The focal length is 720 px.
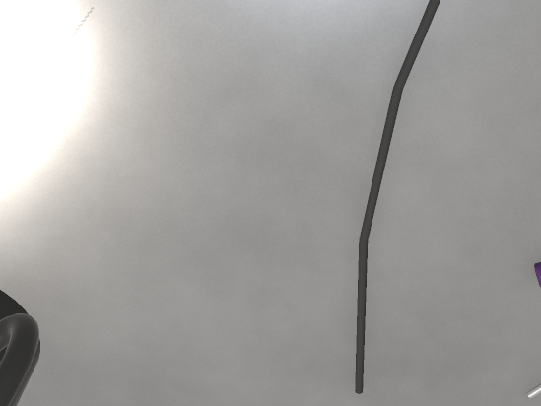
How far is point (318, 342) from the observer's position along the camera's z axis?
324mm

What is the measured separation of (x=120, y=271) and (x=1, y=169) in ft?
0.208

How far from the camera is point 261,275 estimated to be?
306 mm

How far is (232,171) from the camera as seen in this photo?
281 millimetres

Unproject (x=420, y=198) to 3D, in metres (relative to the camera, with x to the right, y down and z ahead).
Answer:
(0.059, -0.002, 0.282)

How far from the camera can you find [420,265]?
29.9 cm

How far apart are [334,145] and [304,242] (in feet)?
0.152

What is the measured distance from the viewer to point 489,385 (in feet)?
1.089

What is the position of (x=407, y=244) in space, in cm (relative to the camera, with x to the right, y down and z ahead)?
(5.7, 1.7, 29.4)

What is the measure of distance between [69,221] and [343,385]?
0.145 meters

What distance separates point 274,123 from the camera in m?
0.269

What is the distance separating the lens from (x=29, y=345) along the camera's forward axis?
0.263 meters

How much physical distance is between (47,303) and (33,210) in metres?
0.048

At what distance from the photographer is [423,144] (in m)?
0.270

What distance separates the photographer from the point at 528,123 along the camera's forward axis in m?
0.263

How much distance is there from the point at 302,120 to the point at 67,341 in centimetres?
15.3

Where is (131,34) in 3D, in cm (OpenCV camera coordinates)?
(-4.9, -5.9, 25.5)
